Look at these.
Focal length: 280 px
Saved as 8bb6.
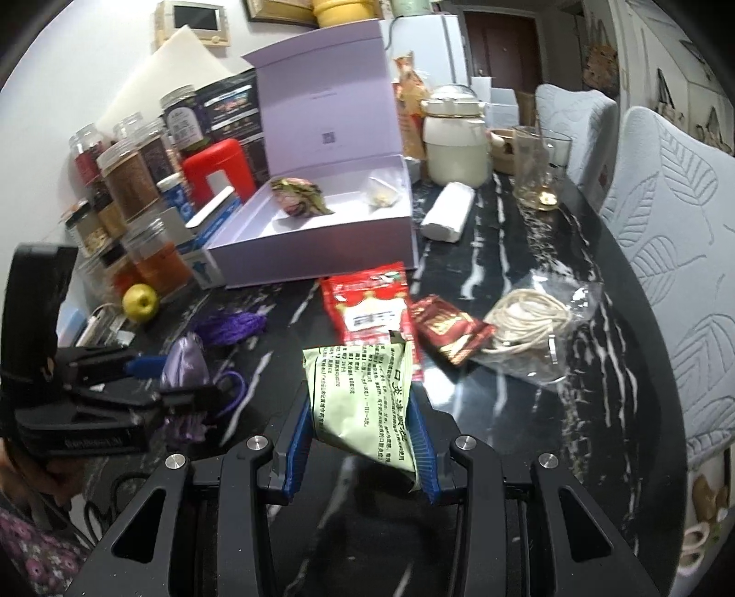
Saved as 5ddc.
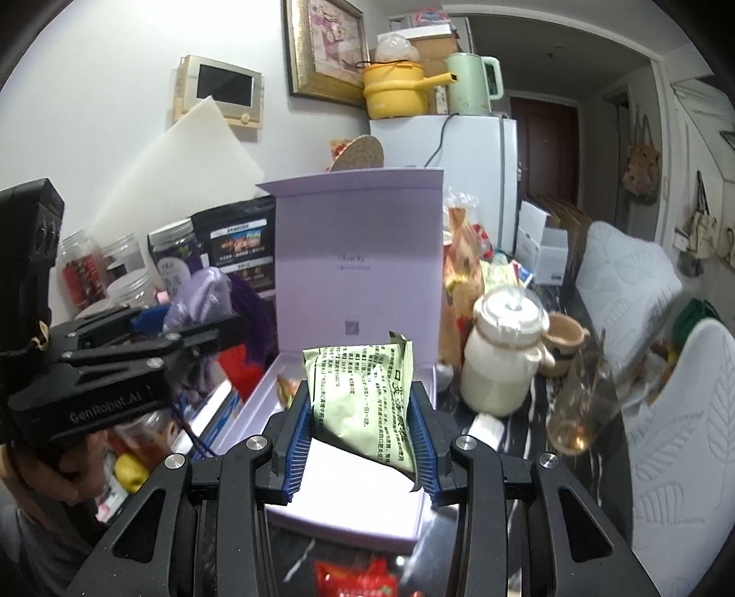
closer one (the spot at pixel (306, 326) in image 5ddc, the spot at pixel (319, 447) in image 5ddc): The spot at pixel (319, 447) in image 5ddc.
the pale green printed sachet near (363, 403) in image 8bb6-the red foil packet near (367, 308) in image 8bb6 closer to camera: The pale green printed sachet.
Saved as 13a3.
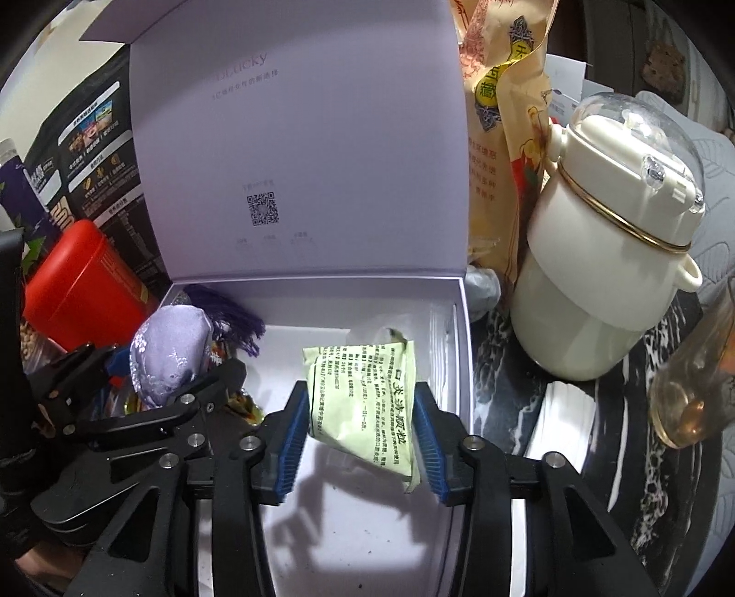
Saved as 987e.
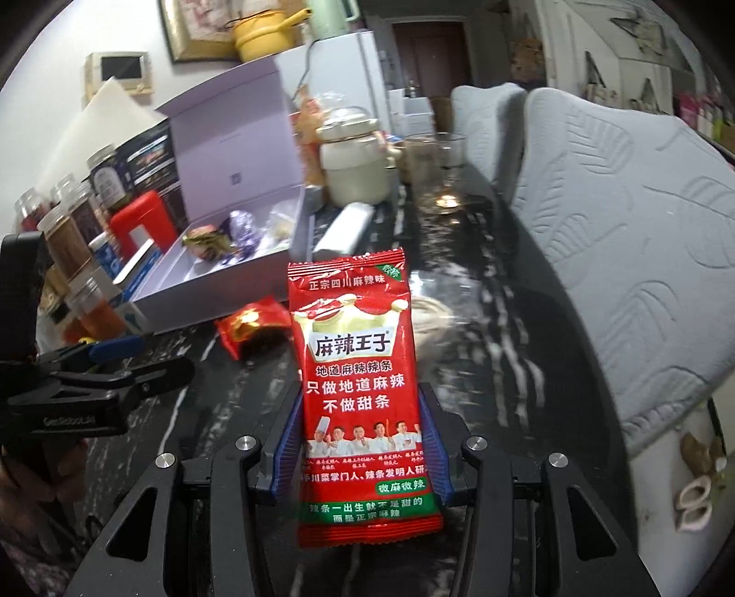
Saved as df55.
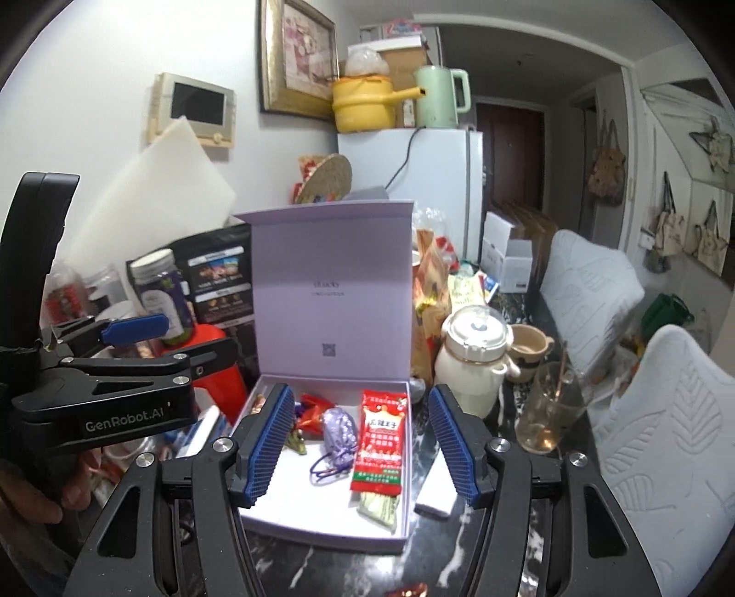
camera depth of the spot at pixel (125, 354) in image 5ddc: 3.6 in.
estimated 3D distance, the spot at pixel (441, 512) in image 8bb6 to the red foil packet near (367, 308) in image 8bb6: 5.7 in.
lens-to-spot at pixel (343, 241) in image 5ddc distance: 13.7 in.
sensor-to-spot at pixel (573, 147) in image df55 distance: 77.7 in.
